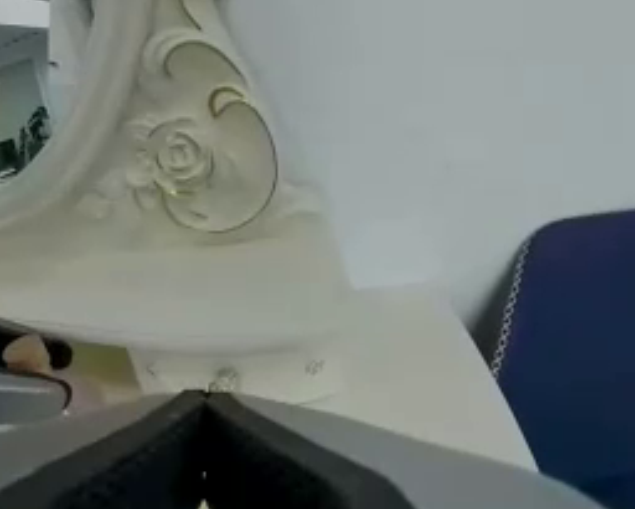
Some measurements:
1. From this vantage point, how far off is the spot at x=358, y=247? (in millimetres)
~392 millimeters.
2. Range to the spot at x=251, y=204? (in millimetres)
~332 millimeters.
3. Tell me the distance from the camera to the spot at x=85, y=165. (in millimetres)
~300 millimeters.
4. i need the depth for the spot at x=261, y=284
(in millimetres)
~319 millimeters.
